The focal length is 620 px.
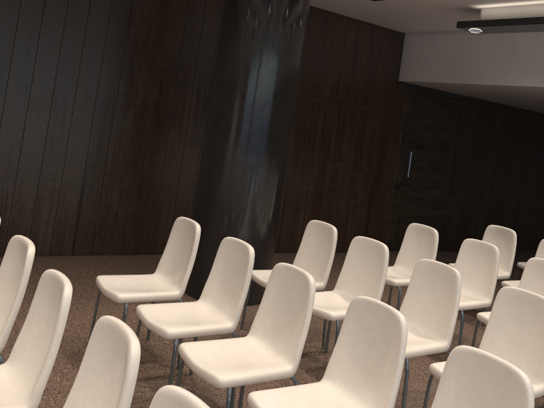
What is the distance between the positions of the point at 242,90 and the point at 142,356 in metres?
2.31

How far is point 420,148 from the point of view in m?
9.29

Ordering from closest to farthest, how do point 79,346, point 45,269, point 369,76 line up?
point 79,346, point 45,269, point 369,76

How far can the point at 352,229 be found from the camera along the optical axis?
8712mm

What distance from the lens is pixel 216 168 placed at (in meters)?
5.53

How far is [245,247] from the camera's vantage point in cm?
379

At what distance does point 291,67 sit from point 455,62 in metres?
3.34

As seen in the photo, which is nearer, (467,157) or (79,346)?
(79,346)

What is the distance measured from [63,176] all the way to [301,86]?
3080 mm

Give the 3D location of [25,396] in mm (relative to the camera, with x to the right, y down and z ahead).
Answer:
(-929, 709, 2539)

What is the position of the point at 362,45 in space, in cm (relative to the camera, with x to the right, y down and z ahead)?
(124, -214, 821)

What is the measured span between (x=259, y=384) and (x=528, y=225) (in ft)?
27.7

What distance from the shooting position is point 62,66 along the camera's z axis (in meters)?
6.05

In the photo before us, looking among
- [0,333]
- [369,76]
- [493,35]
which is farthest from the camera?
[369,76]

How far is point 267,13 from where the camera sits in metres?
5.28

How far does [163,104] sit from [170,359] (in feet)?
10.6

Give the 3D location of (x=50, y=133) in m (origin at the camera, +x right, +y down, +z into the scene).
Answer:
(-2.17, -0.70, 6.13)

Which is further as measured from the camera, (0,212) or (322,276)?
(0,212)

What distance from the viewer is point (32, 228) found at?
20.5 feet

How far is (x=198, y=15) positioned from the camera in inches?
266

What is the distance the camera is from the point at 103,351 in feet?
7.43

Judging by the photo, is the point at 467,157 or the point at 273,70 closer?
the point at 273,70

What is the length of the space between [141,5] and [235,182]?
2.34 meters
